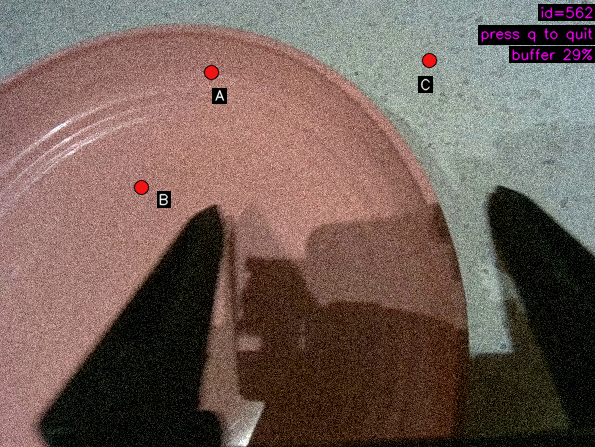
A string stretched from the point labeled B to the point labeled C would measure 11.4 cm.
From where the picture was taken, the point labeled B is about 15.5 cm away.
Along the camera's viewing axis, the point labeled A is 14.9 cm out.
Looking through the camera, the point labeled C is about 13.8 cm away.
